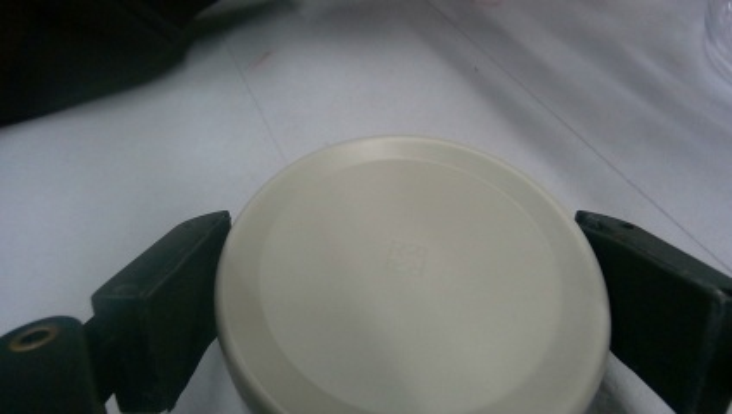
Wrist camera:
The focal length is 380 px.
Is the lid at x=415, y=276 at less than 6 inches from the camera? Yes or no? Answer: Yes.
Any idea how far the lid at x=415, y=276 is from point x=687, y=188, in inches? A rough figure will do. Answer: 4 inches.
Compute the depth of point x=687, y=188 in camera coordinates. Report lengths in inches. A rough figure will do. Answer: 4 inches.
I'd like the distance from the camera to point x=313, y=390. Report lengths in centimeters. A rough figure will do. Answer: 6 centimeters.
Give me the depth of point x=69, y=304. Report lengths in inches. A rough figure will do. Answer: 4 inches.
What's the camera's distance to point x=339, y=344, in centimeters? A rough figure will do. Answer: 7 centimeters.
